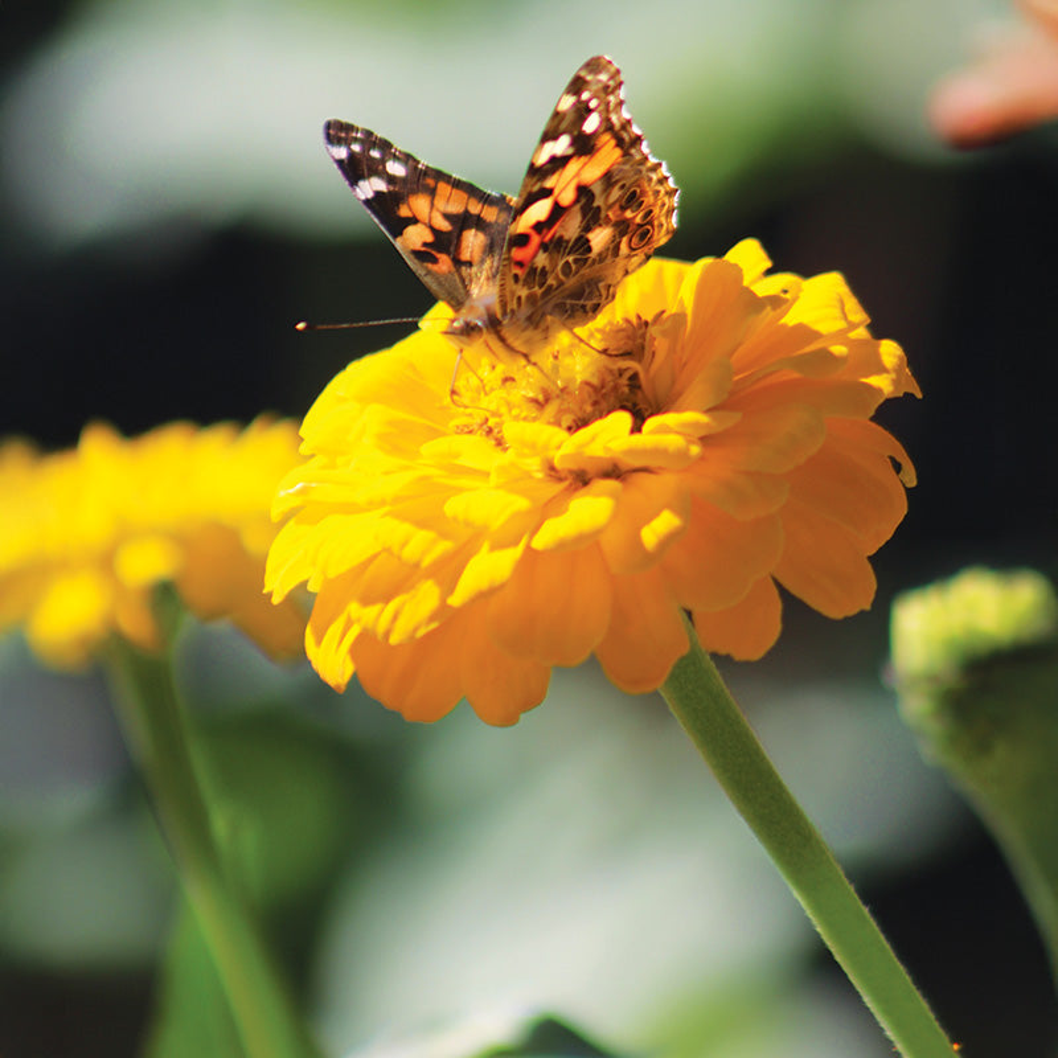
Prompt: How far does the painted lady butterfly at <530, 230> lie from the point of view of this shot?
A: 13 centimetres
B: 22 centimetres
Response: B: 22 centimetres

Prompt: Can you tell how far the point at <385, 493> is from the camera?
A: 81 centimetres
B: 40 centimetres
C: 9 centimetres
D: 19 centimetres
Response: D: 19 centimetres

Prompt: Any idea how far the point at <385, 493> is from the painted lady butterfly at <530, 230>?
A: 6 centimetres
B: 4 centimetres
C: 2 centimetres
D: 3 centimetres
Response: B: 4 centimetres

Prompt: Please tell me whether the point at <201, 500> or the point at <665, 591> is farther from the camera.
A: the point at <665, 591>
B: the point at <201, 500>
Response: B: the point at <201, 500>

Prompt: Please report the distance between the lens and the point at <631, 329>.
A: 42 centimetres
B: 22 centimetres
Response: B: 22 centimetres

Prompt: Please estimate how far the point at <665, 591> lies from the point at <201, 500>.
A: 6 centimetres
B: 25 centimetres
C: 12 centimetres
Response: C: 12 centimetres

